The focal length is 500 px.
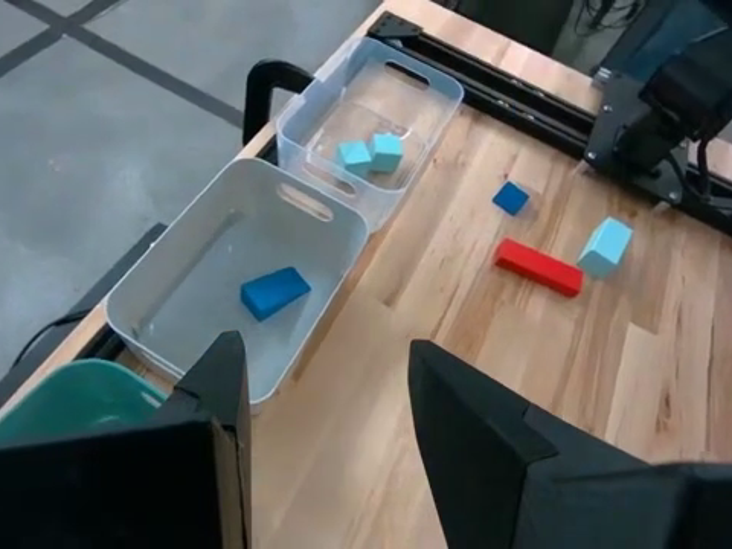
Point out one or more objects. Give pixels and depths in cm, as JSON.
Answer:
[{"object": "flat blue block", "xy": [273, 293], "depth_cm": 43.6}]

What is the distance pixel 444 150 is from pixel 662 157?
0.856 feet

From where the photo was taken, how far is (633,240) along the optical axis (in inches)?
23.70

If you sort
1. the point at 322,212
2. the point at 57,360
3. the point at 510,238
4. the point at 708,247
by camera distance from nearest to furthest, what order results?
the point at 57,360, the point at 322,212, the point at 510,238, the point at 708,247

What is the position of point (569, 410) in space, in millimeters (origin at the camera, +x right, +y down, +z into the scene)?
(186, 126, 468)

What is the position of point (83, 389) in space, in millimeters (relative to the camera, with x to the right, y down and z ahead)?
(-201, 82, 332)

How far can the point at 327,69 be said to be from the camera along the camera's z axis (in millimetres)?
555

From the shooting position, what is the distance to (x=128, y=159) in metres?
1.493

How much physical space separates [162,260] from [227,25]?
6.122 feet

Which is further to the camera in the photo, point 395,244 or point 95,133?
point 95,133

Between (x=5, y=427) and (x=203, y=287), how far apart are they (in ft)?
0.622

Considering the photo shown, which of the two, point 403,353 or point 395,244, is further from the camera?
point 395,244

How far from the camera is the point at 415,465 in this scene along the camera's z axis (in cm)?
40.9

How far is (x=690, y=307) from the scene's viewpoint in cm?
56.8

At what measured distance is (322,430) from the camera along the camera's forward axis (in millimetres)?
405

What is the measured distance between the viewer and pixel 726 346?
0.552 m

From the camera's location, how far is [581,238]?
584 millimetres

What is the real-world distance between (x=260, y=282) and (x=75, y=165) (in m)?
1.326
